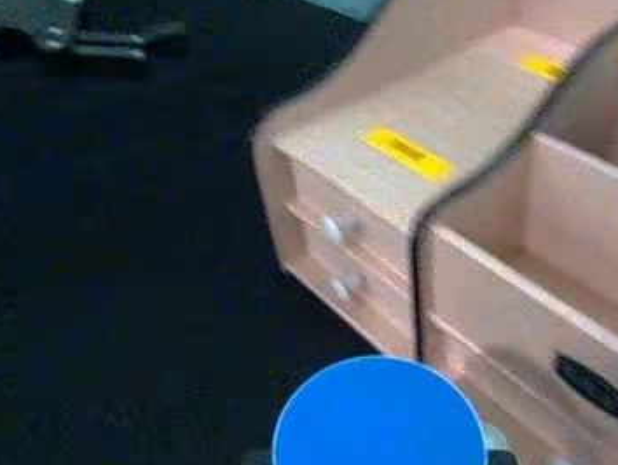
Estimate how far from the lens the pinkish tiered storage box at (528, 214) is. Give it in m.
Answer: 0.294 m.
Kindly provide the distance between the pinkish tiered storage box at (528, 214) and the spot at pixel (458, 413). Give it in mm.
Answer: 165 mm.
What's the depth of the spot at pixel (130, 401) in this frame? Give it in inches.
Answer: 13.0 in.
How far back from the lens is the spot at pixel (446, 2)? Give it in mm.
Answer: 362 mm.
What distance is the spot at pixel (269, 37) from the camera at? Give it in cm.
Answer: 63.9 cm.
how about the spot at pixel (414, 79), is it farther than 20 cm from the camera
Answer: Yes.
